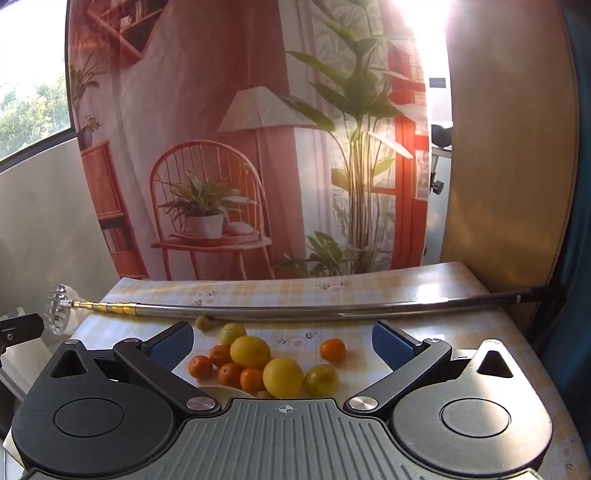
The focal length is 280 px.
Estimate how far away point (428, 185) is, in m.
0.706
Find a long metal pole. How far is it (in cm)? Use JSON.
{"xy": [296, 312], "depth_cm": 47.8}
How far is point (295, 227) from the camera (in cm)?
86.4
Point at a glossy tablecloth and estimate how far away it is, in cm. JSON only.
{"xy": [424, 291], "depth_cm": 50.9}
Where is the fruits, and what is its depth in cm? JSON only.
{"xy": [259, 363], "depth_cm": 37.6}
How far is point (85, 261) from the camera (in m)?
1.156
